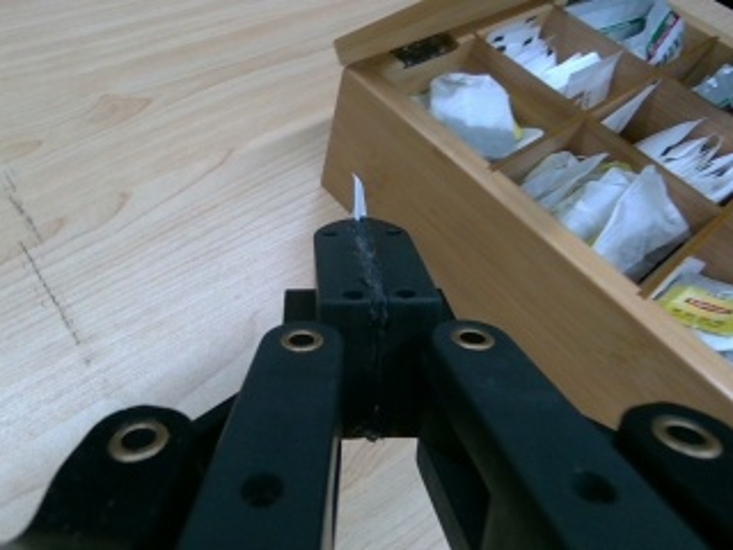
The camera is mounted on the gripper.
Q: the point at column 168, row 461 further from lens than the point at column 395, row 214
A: no
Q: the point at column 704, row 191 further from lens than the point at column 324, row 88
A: no
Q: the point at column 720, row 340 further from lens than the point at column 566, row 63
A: no
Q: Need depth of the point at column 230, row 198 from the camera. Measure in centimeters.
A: 25.6
